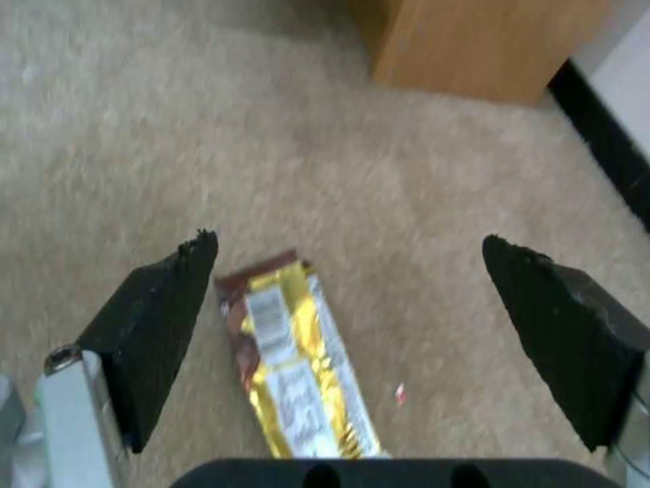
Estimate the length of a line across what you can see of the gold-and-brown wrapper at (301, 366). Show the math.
Actual size ≈ 6.7 cm
Opposite edges: (245, 389), (345, 349)
Size in pixels = √((345 − 245)² + (389 − 349)²) = 108 px
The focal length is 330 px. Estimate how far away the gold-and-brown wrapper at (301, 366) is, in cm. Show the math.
Distance from the camera = focal length × actual size ÷ size in pixels = 330 × 6.7 ÷ 108 = 20.5 cm
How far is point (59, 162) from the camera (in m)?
0.23
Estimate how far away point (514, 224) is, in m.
0.39
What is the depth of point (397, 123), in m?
0.39
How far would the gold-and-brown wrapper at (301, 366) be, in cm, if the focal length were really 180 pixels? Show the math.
Distance from the camera = focal length × actual size ÷ size in pixels = 180 × 6.7 ÷ 108 = 11.2 cm
